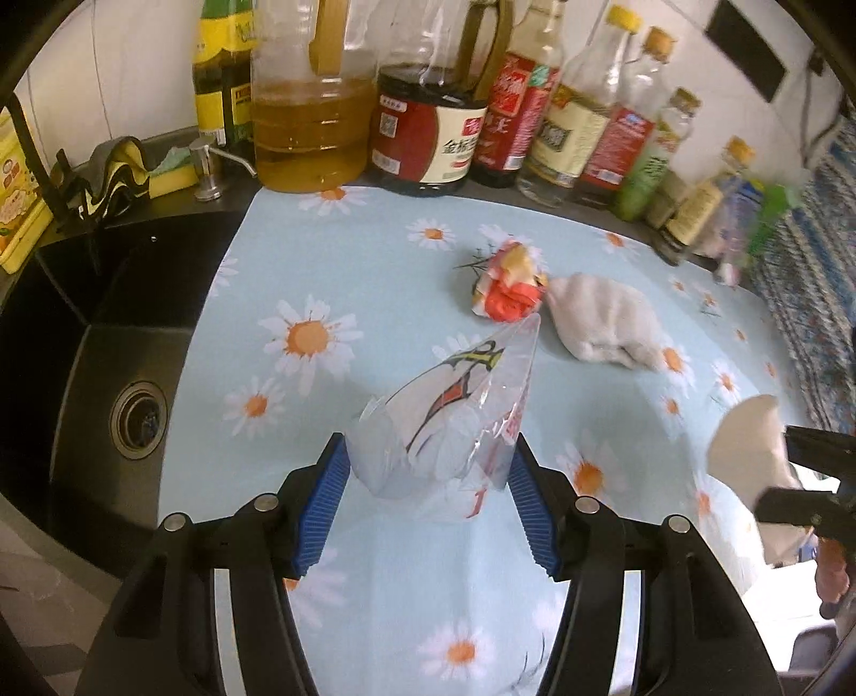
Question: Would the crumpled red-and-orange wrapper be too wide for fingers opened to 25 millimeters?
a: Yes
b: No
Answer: a

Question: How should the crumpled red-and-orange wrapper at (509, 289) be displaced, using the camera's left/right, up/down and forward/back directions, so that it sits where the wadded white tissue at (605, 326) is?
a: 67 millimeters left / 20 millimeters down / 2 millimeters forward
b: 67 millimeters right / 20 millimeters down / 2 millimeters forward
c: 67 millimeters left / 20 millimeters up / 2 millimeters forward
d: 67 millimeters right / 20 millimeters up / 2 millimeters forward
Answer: b

